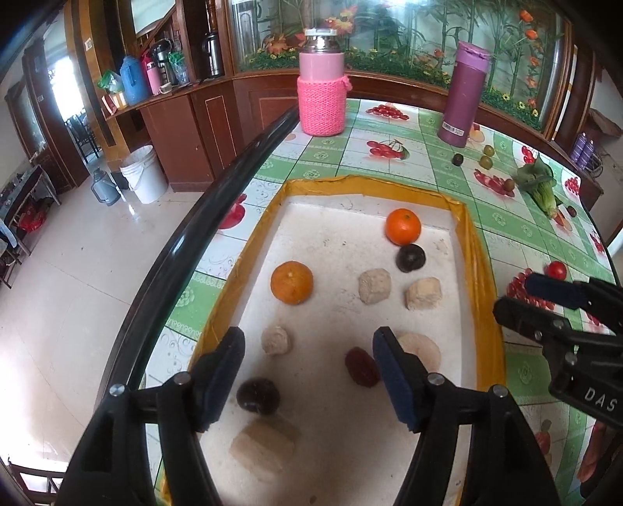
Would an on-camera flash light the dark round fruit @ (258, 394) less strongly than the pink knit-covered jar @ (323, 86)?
No
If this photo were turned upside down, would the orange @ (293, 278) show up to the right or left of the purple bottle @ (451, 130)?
Right
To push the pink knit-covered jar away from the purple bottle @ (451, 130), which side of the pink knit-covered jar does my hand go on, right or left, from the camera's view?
Right
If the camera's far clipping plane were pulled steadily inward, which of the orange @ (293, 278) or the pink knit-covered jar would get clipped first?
The pink knit-covered jar
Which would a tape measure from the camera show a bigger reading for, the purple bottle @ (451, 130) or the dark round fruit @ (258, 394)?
The purple bottle
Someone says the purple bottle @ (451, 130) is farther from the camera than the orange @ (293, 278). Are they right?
Yes
